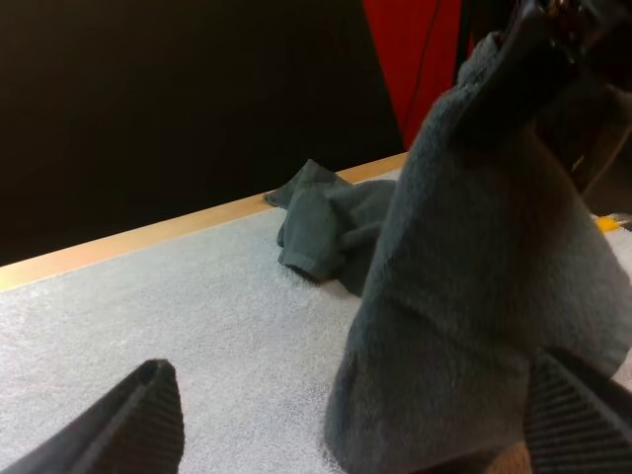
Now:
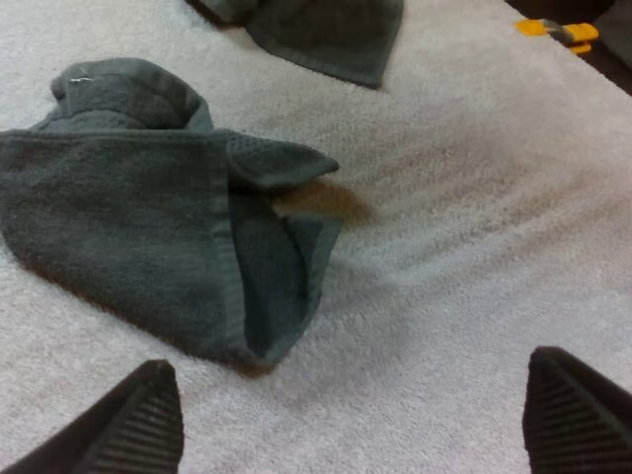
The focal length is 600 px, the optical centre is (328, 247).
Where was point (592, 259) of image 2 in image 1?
out of view
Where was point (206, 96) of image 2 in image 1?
[312, 348]
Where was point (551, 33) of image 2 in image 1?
[624, 225]
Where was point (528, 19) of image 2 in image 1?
[599, 217]
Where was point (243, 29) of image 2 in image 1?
[337, 280]
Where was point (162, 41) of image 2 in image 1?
[270, 305]
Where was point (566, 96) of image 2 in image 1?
out of view
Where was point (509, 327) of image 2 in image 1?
out of view
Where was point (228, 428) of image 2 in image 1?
out of view
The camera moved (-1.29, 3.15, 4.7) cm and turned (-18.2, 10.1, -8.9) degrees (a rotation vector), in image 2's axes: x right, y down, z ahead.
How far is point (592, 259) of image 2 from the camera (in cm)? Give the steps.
In image 1: out of view, so can't triangulate
Depth ≈ 47.1 cm
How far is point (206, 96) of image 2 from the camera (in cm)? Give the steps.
In image 1: (312, 348)
Lens distortion: small
Without the rotation = (312, 348) rotated by (18.2, -10.1, 8.9) degrees = (203, 144)
Parallax in y = 144 - 96 = 48 px
Pixels from centre = 144 - 247 = -103 px
Depth = (focal length × move down - pixels from centre × move ahead) / parallax = (600 × 3.15 - (-103) × 4.7) / 48 = (1890 - (-484.1)) / 48 = 2374.1 / 48 = 49.5 cm
